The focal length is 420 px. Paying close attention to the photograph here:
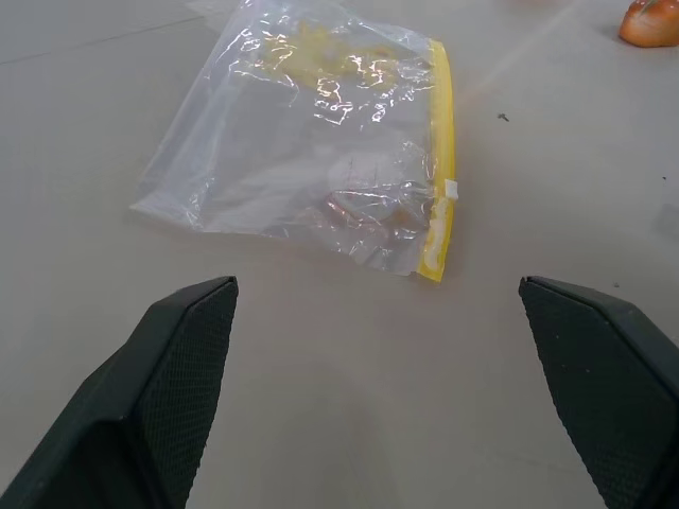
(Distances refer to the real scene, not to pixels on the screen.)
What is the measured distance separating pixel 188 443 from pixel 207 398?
0.41 inches

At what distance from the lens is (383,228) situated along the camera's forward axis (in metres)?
0.18

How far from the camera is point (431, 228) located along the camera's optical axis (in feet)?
0.62

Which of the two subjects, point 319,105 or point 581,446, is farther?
point 319,105

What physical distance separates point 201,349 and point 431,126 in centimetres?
20.1

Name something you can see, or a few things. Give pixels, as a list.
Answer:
- clear plastic bag (317, 137)

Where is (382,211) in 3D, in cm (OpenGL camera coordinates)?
(2.0, 2.1, -19.1)

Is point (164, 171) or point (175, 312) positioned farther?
point (164, 171)

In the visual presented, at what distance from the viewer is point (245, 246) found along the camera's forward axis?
16.7 cm

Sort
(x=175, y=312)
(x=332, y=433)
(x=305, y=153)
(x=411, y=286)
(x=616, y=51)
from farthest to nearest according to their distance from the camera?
(x=616, y=51) → (x=305, y=153) → (x=411, y=286) → (x=332, y=433) → (x=175, y=312)

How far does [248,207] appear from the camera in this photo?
18.0 centimetres

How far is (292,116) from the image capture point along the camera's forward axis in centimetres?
22.4

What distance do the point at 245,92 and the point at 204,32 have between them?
78mm

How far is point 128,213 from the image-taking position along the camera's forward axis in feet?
0.56

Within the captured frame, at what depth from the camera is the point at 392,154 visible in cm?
21.8

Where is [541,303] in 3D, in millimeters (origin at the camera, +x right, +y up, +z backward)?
(45, -10, -93)

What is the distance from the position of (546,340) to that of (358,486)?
2.46 inches

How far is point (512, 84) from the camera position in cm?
29.0
